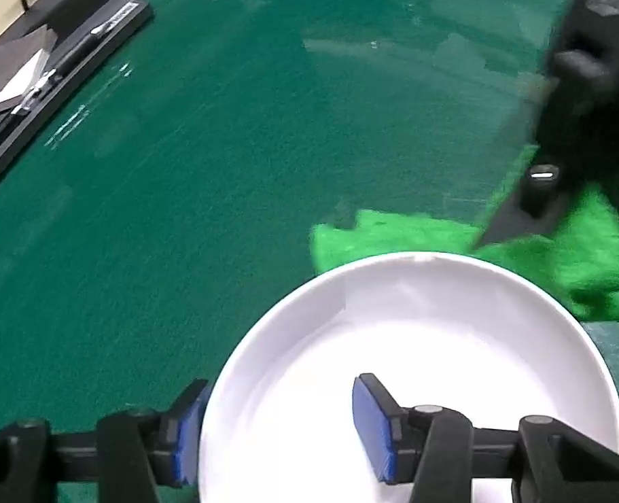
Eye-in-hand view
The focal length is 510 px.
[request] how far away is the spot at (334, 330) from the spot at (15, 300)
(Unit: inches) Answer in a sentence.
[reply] Going straight from the spot at (15, 300) to the spot at (334, 330) covers 7.6 inches.
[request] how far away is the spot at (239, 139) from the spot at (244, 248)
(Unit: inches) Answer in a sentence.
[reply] Going straight from the spot at (244, 248) to the spot at (239, 139) covers 2.6 inches.
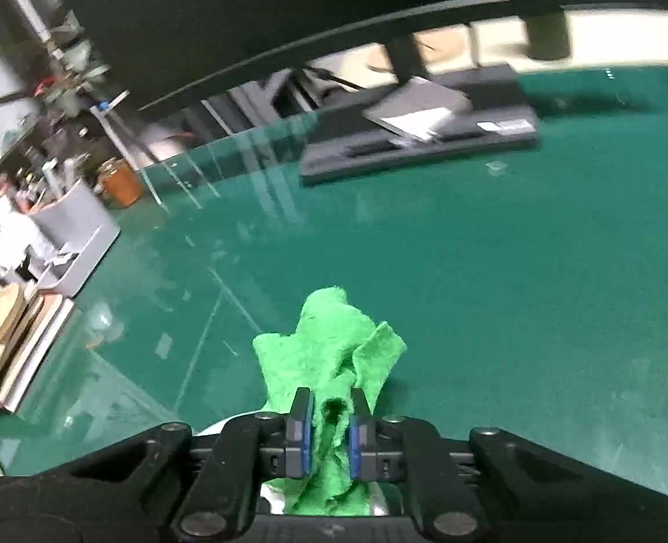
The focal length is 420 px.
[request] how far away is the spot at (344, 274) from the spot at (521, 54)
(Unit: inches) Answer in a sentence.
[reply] Going straight from the spot at (521, 54) to the spot at (344, 274) covers 19.9 inches.
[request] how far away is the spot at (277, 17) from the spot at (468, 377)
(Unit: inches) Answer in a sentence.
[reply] Going straight from the spot at (468, 377) to the spot at (277, 17) covers 12.3 inches.
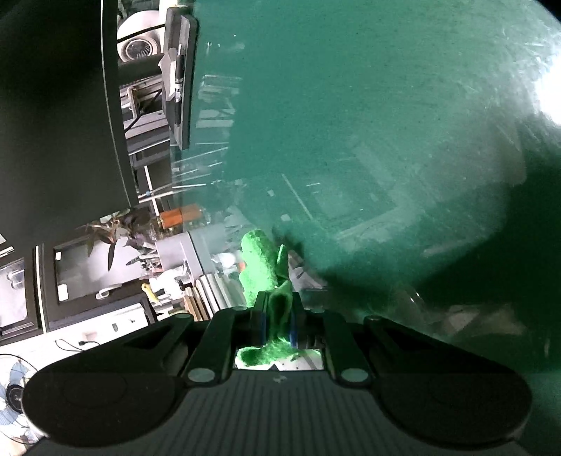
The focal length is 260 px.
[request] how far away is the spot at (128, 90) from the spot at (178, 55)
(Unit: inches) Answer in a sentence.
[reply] Going straight from the spot at (178, 55) to the spot at (128, 90) covers 64.3 inches.
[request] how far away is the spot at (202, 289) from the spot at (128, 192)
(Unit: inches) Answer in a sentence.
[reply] Going straight from the spot at (128, 192) to the spot at (202, 289) covers 10.5 inches.
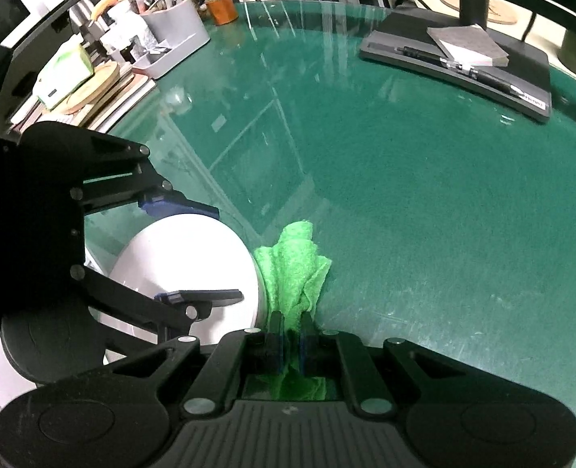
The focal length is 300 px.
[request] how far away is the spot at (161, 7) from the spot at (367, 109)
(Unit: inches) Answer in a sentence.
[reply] Going straight from the spot at (367, 109) to the spot at (161, 7) covers 14.7 inches.
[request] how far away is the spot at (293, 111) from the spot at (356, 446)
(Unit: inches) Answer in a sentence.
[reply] Going straight from the spot at (356, 446) to the spot at (293, 111) covers 11.2 inches.
